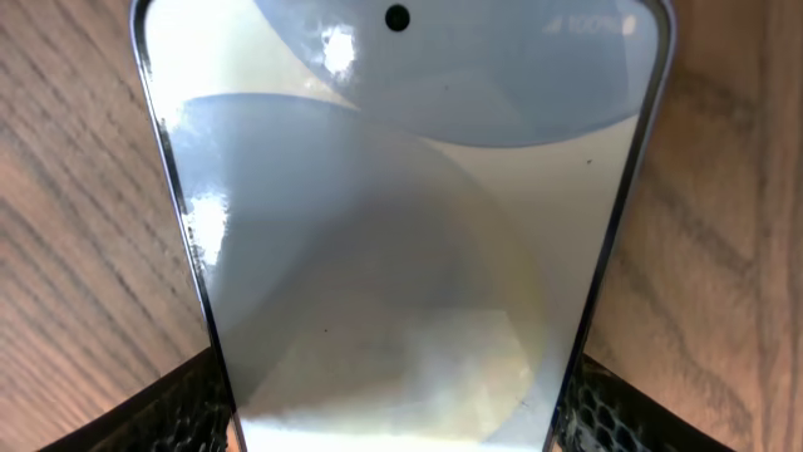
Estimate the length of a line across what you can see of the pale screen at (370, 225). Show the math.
Actual size ≈ 7.5 cm
Edge pixels: (183, 225), (617, 225)
Size in the image = 617 - 183 = 434 px
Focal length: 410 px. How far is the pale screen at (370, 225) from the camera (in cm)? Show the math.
Depth = focal length · actual size / size in the image = 410 · 7.5 / 434 = 7.1 cm
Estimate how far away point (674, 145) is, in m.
0.071
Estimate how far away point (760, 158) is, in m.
0.072
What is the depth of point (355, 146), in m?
0.064
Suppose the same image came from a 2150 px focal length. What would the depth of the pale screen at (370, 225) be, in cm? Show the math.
Depth = focal length · actual size / size in the image = 2150 · 7.5 / 434 = 37.2 cm
